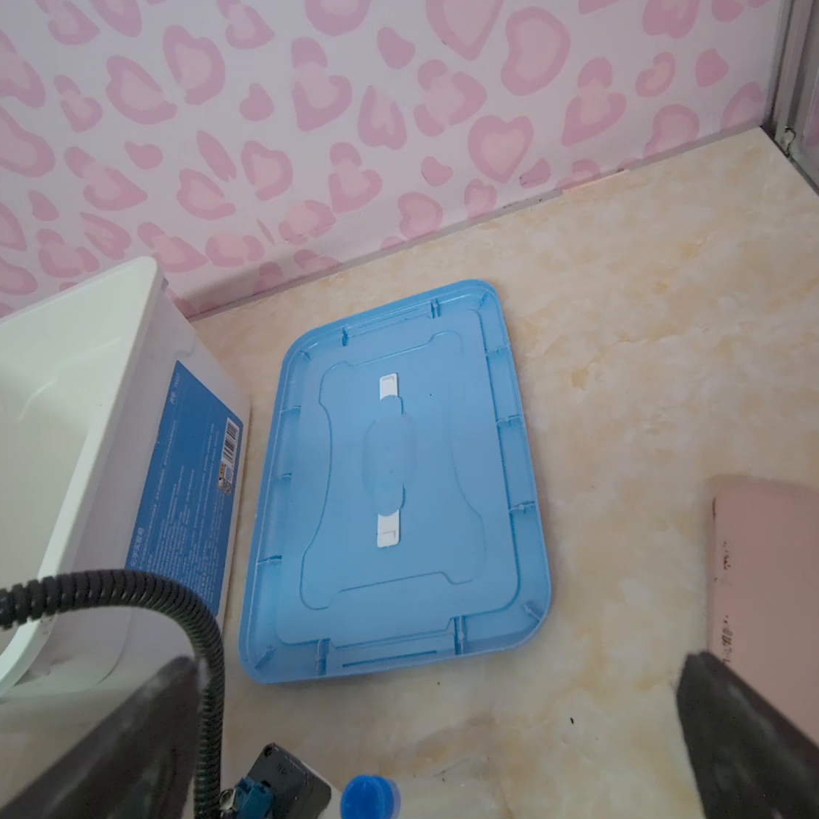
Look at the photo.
[request] Tell me the distance between the camera and the blue lid at (x=400, y=566). Round it.
[reply] 38 cm.
[request] What does the blue lid at (x=400, y=566) measure across? Round it.
[reply] 25 cm.
[request] Please report the distance between the lens and the pink case. Round it.
[reply] 27 cm.
